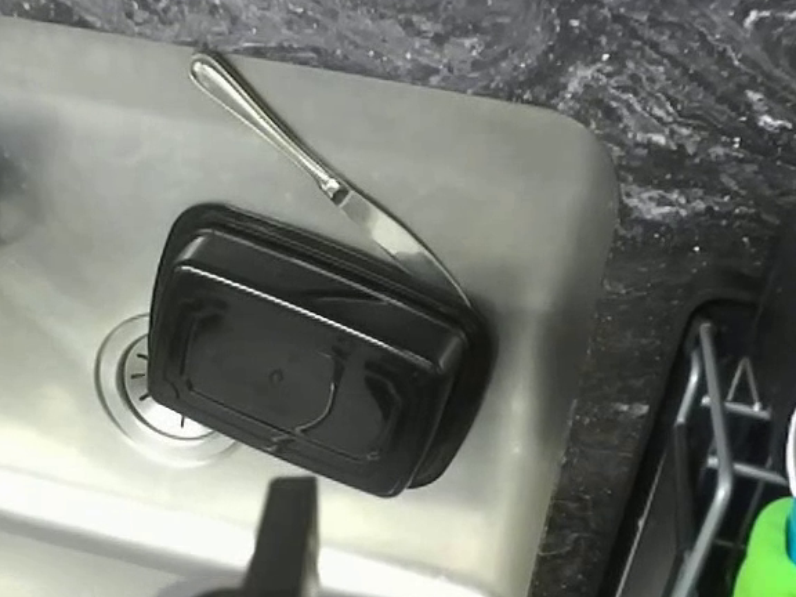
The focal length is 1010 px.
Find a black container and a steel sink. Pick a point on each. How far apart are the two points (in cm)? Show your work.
Black container: at (300, 373), depth ≈ 64.6 cm
Steel sink: at (53, 487), depth ≈ 77.7 cm
Gap across the image ≈ 22.0 cm
Depth gap = 77.7 - 64.6 = 13.1 cm
Straight-line distance = √(gap across the image² + depth gap²) = √(22.0² + 13.1²) = 25.6 cm
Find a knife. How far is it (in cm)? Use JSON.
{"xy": [343, 190], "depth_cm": 61.4}
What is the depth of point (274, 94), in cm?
59.6
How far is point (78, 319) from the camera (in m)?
0.697
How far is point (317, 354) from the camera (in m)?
0.637
